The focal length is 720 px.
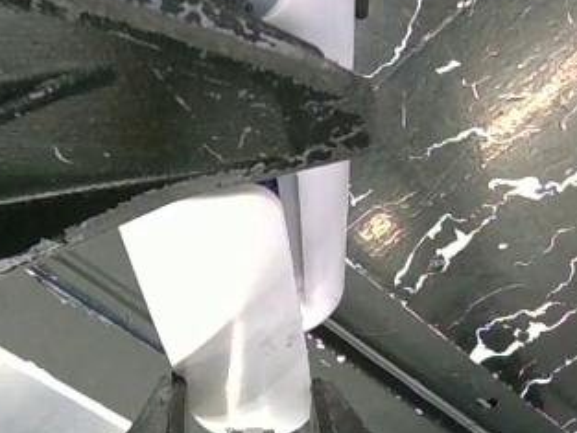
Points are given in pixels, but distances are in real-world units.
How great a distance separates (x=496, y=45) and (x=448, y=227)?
0.080 metres

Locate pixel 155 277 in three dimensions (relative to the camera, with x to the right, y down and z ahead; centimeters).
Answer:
(-2.4, 1.1, 12.7)

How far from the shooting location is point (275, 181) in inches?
4.78

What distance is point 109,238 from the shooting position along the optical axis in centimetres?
32.9

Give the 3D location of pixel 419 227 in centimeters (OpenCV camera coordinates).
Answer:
(5.6, 0.5, 31.5)

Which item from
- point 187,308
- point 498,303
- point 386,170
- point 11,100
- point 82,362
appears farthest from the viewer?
point 82,362

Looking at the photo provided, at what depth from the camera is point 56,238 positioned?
99mm

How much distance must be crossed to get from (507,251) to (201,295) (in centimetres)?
22.1

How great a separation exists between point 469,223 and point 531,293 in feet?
0.165

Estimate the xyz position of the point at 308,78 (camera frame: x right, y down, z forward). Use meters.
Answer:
(0.002, -0.016, 0.087)

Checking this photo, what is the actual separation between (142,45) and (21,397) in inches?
14.09

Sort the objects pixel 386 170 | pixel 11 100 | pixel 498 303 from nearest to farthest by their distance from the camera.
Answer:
pixel 11 100 → pixel 386 170 → pixel 498 303

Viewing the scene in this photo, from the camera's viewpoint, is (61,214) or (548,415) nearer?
(61,214)

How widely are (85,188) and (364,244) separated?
230 millimetres

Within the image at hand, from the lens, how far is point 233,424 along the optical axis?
14.3 centimetres

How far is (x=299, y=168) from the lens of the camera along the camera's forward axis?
0.331ft

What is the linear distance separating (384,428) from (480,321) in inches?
3.48

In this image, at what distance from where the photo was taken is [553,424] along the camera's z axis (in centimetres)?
38.1

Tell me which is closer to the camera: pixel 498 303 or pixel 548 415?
pixel 498 303

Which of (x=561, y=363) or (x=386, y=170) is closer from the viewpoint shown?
(x=386, y=170)

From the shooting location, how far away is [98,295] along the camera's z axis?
0.347 metres

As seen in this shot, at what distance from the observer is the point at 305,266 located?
0.456 feet

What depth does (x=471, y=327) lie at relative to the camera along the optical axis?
0.345 metres
